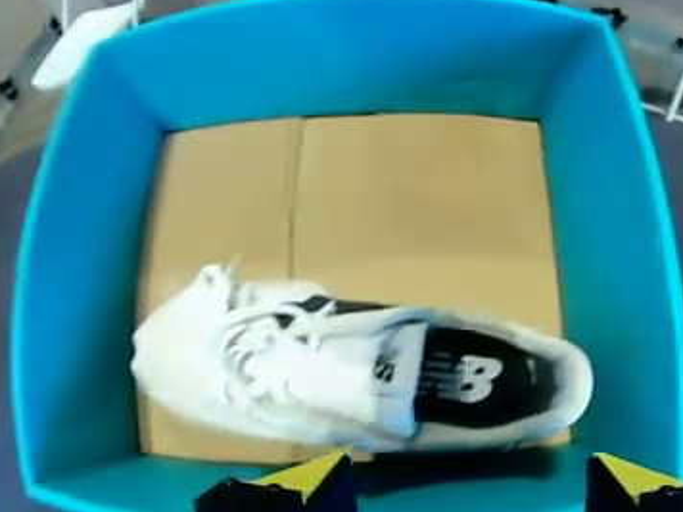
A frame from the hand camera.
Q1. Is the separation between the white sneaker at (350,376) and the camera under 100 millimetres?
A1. No

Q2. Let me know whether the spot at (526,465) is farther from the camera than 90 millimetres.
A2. Yes

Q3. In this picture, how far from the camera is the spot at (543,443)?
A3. 252 millimetres

